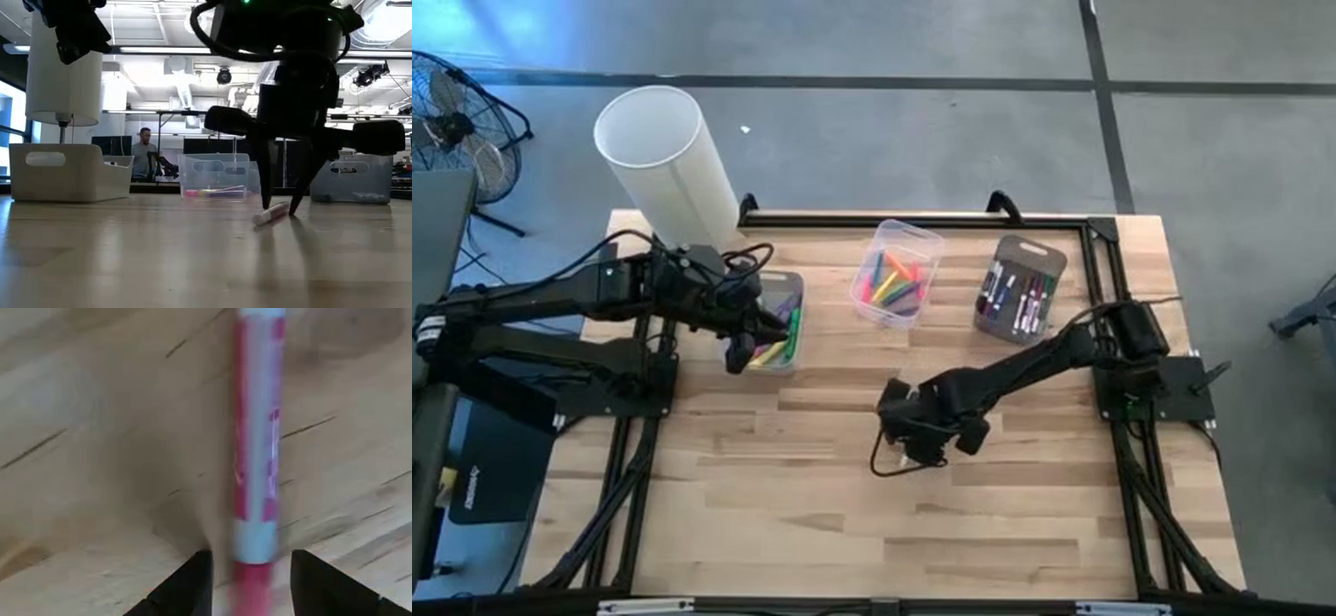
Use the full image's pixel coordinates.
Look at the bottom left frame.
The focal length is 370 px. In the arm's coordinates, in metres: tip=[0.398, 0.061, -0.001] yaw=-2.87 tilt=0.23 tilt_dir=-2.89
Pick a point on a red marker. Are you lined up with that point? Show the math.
Red marker: pixel (255, 446)
Spot straight below the gripper: (251, 559)
Error right in the image ≈ 0.000 m
Error up in the image ≈ 0.035 m
Image right, in the arm's axes = (cos(yaw), sin(yaw)) = (cos(-2.87), sin(-2.87)) = (-0.963, -0.268)
Image up, in the arm's axes = (-sin(yaw), cos(yaw)) = (0.268, -0.963)
Move = error right × image right + error up × image up = 0.000 × (-0.963, -0.268) + 0.035 × (0.268, -0.963) = (0.009, -0.034) m
New position = tip + move = (0.398, 0.061) + (0.009, -0.034) = (0.407, 0.027) m
Length of the move = √(0.009² + (-0.034)²) = 0.035 m
Lined up (within 0.02 m)? 0.035 ≥ 0.02, so no
